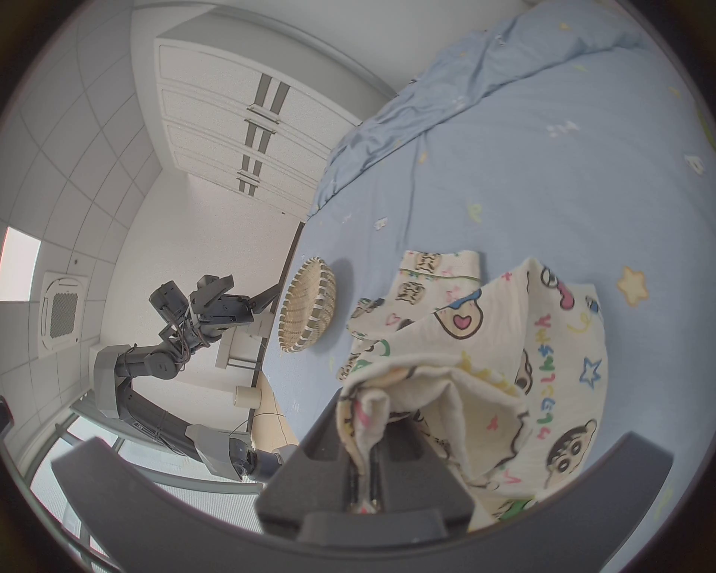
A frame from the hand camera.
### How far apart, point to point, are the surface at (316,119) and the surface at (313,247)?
roughly 0.854 meters

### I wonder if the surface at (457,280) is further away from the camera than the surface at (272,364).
no

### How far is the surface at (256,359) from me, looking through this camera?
roughly 2.982 meters

